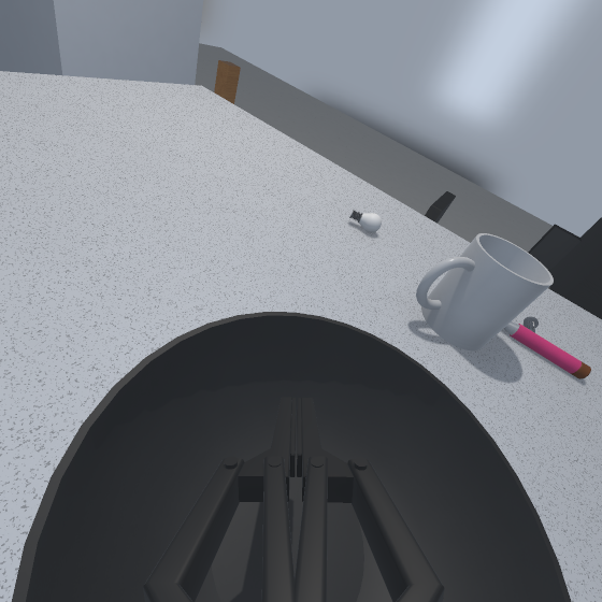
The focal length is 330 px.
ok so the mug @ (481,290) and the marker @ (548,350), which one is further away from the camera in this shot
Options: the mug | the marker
the marker
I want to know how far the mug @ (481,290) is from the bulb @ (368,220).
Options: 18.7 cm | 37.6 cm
18.7 cm
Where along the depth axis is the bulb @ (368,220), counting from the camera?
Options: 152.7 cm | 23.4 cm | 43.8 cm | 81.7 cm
43.8 cm
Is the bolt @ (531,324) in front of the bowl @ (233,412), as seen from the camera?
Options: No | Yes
No
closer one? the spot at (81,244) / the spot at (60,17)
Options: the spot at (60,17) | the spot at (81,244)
the spot at (81,244)
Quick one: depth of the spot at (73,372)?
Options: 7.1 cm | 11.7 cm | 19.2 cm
19.2 cm
